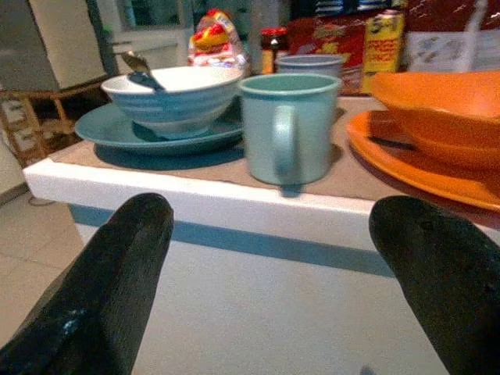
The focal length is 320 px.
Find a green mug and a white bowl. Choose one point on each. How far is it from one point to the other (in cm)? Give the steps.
Green mug: at (290, 125), depth ~ 21.2 cm
White bowl: at (176, 93), depth ~ 29.3 cm
Difference across the image ~ 10.5 cm
Depth difference = 29.3 - 21.2 = 8.1 cm
Total distance = sqrt(difference across the image**2 + depth difference**2) = sqrt(10.5**2 + 8.1**2) = 13.3 cm
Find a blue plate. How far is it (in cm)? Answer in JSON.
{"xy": [117, 130], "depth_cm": 37.2}
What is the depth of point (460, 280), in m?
0.07
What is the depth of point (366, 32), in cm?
46.8
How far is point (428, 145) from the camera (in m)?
0.26
